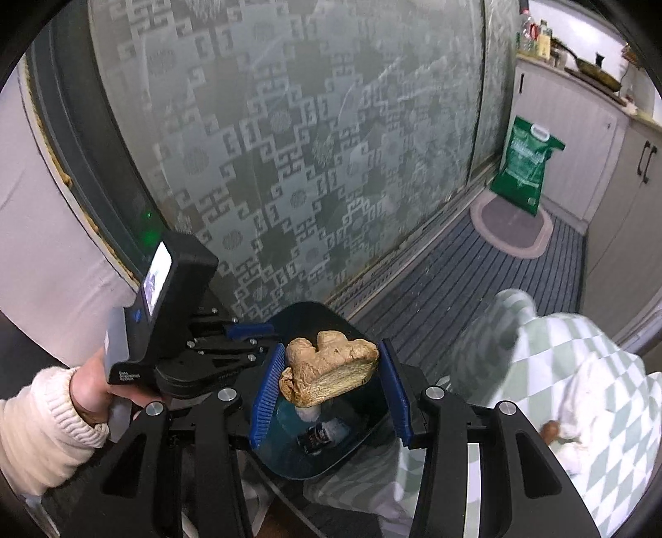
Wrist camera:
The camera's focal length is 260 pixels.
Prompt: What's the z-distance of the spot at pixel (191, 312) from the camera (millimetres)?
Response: 144 millimeters

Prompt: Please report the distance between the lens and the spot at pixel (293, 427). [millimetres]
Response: 507 millimeters

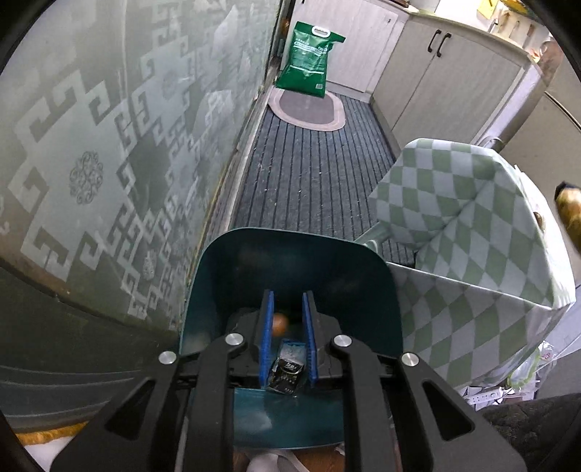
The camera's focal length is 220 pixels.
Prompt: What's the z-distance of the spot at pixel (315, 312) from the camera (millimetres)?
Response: 97 millimeters

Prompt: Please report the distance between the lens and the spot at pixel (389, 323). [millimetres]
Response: 232 millimeters

